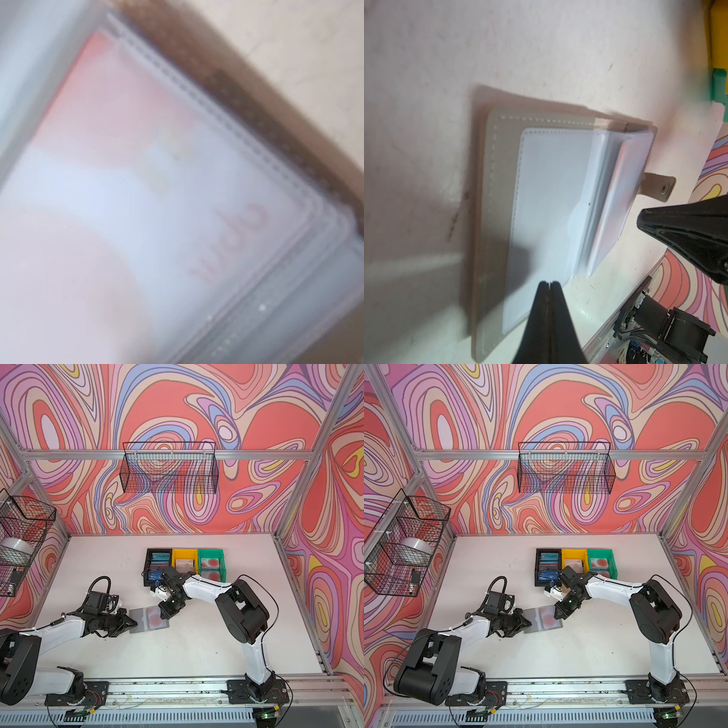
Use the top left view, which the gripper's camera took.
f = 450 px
> Depth estimate for the pale card at [112, 231], please.
About 9.4 centimetres.
> Tell me how far it is between the spot at [96, 255] and the pale card at [112, 231].
About 0.7 centimetres.
> Please tell me the depth of the spot at [296, 332] as seen from the camera.
About 8.9 centimetres.
> For this image, is the spot at [282, 4] less than 20 centimetres away from the camera?
Yes.
> Calculate the distance from the spot at [83, 130] to the spot at [282, 4].
About 4.4 centimetres.
> The spot at [45, 164] — depth?
About 9.6 centimetres.
> Give the depth of the spot at [334, 23] relative to the camera.
About 8.6 centimetres.
